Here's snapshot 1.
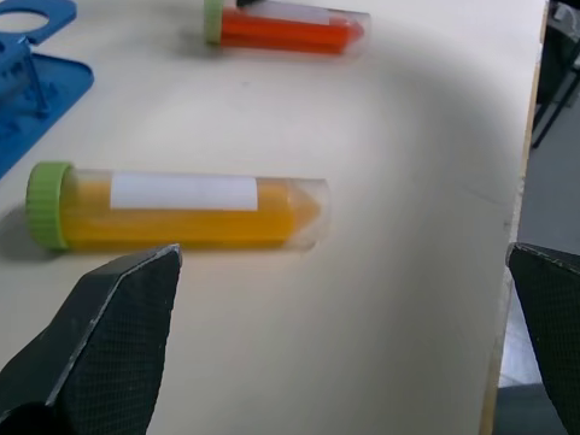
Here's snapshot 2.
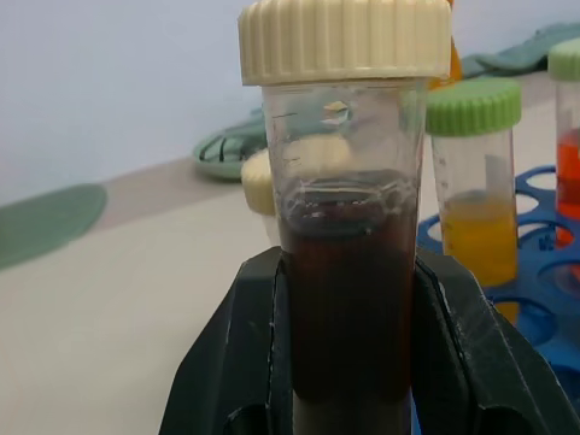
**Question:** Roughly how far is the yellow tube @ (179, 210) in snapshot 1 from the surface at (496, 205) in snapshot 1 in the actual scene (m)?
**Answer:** About 0.165 metres.

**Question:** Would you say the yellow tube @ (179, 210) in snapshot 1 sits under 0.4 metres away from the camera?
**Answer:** Yes

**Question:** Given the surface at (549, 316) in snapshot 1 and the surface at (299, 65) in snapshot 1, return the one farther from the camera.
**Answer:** The surface at (299, 65) in snapshot 1 is further away.

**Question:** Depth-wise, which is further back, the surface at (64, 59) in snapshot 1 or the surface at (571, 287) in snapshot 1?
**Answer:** It's the surface at (64, 59) in snapshot 1.

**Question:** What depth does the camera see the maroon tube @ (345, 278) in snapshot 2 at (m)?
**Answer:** It's roughly 0.076 metres from the lens.

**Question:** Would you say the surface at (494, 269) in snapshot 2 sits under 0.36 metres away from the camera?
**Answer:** Yes

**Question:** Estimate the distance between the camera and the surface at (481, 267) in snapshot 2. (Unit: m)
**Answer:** Its depth is about 0.184 metres.

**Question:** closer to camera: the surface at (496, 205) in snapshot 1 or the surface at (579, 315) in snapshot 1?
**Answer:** The surface at (579, 315) in snapshot 1 is nearer.

